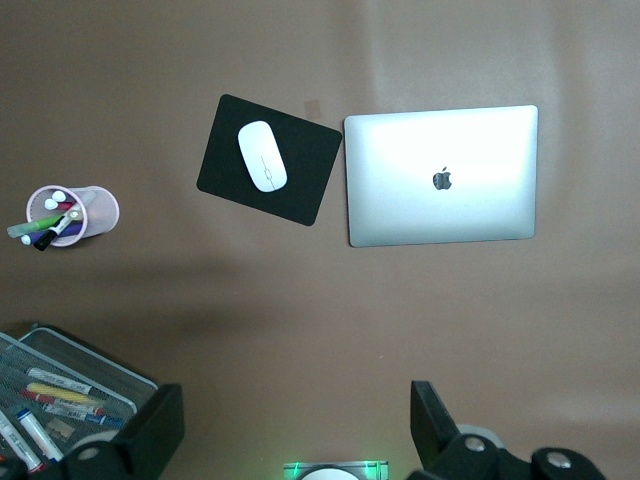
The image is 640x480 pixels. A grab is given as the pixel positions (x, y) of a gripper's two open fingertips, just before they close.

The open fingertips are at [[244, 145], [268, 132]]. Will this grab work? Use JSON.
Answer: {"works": false, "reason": "too_narrow"}

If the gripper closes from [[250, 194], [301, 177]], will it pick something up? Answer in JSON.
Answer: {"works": false, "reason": "off_balance"}

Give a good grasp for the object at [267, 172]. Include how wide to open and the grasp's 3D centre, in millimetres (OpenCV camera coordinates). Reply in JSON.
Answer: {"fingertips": [[241, 164], [285, 149]], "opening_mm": 76, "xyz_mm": [-96, -141, 627]}

